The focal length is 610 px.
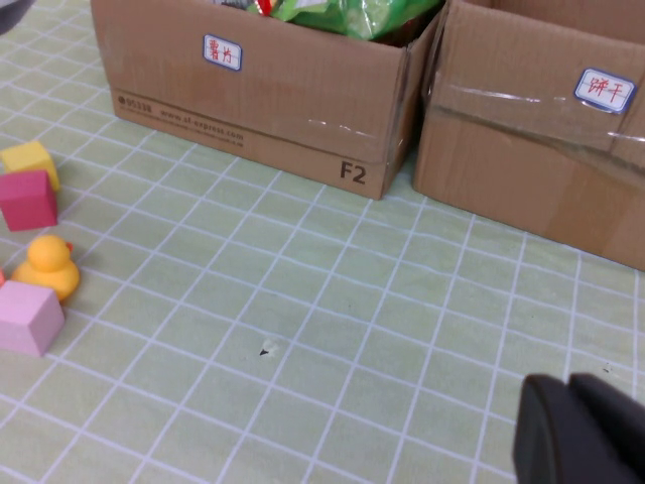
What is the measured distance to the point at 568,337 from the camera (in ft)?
1.552

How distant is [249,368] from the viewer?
0.433 meters

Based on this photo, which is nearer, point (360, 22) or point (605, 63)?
point (605, 63)

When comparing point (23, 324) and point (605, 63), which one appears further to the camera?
point (605, 63)

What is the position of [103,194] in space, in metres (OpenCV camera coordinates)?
(-0.198, -0.057, 0.562)

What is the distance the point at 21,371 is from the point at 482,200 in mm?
399

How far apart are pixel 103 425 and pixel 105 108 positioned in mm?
392

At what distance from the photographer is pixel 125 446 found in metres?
0.386

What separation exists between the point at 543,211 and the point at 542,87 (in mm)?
119

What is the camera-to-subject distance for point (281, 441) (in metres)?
0.395

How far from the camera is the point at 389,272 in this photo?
20.12 inches

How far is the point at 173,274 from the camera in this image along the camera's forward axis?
19.41 inches

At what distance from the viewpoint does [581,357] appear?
1.509 ft

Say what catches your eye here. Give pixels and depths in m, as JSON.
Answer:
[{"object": "light pink block", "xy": [28, 315], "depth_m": 0.410}]

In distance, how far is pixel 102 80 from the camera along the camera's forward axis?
70.8 cm

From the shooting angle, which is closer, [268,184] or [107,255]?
[107,255]

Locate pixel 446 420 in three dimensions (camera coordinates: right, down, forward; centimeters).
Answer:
(8.5, 11.1, 41.3)

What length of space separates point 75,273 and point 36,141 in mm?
159
